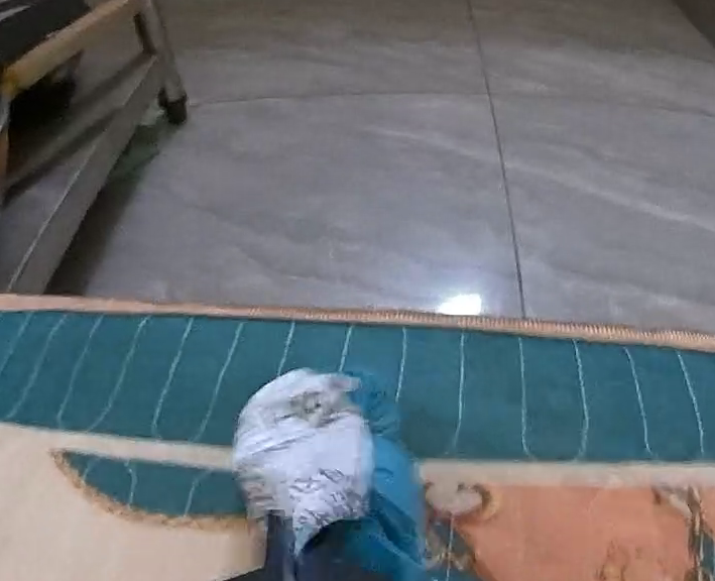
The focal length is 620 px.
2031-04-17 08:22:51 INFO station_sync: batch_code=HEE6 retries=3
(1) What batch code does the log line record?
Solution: HEE6
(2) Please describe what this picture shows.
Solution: A patterned rug with a teal border, cream and orange areas and pale lines lies on a shiny grey tiled floor. A crumpled white and blue item is at the bottom, near the dark tips of the gripper. Part of a piece of furniture with a leg and a low rail is visible at the upper left.
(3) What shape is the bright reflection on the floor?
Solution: A small, roughly rectangular patch
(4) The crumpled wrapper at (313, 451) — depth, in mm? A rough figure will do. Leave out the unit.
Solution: 131
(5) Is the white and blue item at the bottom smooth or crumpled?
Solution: Crumpled
